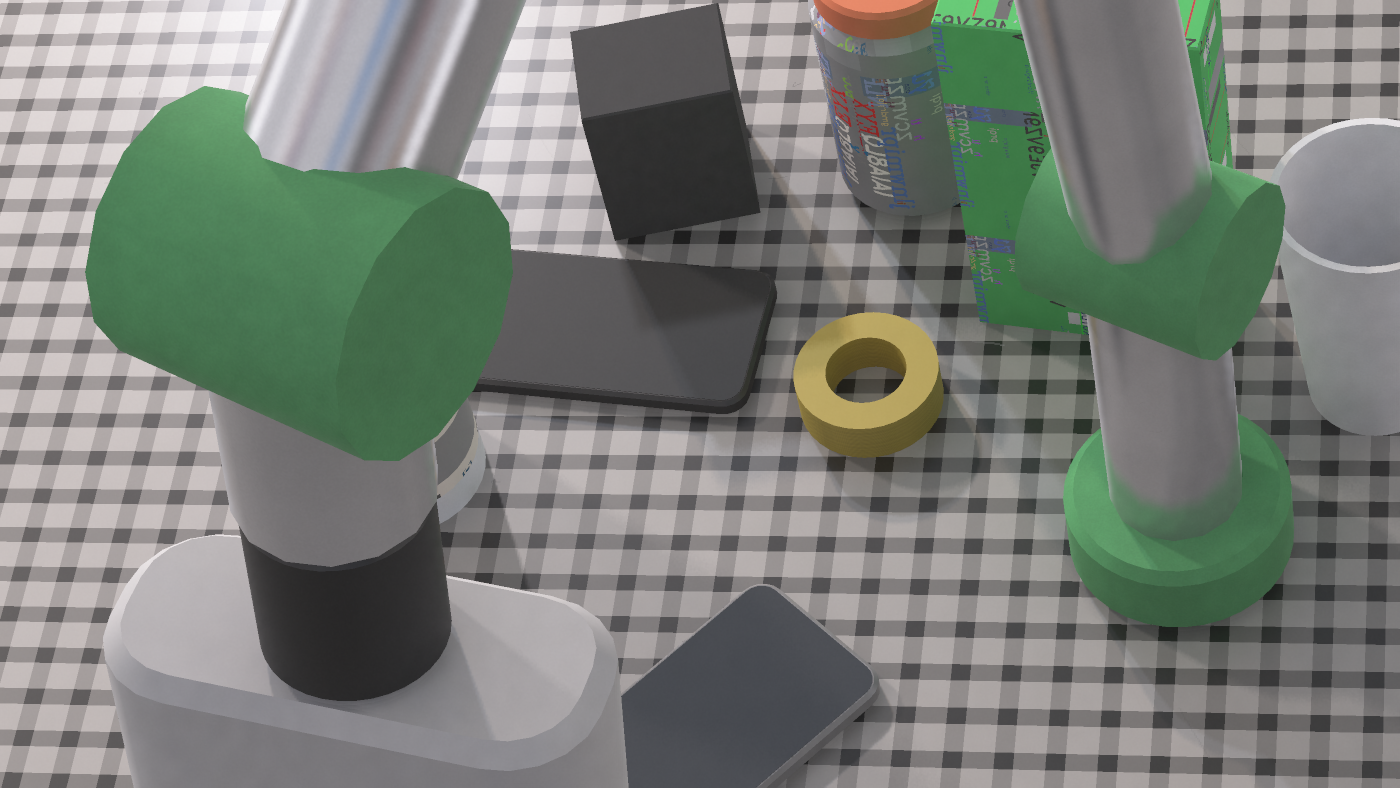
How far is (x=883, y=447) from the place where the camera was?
1507 mm

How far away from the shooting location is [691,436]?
153.2cm

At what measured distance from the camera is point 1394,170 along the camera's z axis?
1.439m

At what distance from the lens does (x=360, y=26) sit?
83.7cm

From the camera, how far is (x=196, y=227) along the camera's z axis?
837 millimetres

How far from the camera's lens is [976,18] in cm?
140.1

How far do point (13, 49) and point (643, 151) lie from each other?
13.05 inches

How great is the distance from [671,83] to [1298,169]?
26.1 cm

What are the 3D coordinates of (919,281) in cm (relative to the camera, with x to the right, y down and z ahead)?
(8.8, -4.5, 156.0)

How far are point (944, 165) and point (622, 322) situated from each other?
0.144 meters

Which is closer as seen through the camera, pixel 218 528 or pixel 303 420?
pixel 303 420

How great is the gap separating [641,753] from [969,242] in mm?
239

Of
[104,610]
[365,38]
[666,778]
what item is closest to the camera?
[365,38]

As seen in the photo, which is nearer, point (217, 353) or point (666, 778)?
point (217, 353)

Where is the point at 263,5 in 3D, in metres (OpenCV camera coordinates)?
(-0.193, -0.172, 1.713)

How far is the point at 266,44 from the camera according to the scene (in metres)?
1.698

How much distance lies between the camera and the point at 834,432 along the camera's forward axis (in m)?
1.504
